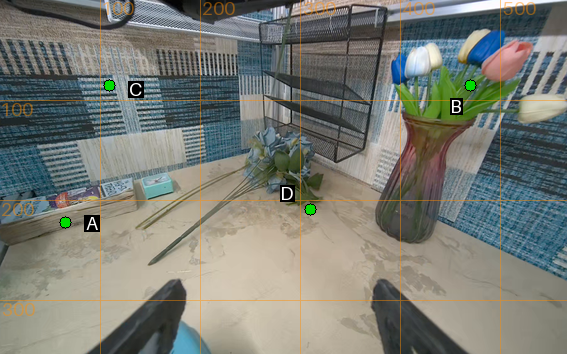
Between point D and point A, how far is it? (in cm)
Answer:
The distance is about 48.6 centimeters.
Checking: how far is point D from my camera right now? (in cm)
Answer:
48.6 centimeters or so.
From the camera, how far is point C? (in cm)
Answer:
Approximately 52.6 centimeters.
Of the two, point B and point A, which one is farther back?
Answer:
My answer is point A.
